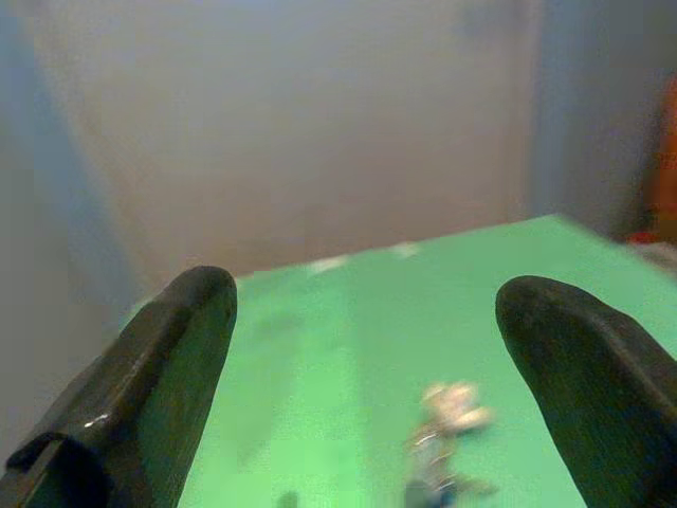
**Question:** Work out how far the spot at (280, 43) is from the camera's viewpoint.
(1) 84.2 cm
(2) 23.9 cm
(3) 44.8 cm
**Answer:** 1

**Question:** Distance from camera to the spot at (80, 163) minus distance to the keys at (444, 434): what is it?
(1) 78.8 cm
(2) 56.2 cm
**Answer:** 2

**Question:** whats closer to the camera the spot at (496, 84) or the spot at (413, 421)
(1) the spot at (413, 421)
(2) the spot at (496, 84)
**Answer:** 1

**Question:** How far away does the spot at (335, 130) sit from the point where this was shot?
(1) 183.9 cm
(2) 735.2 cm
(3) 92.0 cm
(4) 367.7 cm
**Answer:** 3

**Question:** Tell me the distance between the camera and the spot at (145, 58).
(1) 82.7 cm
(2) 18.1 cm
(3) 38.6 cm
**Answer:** 1

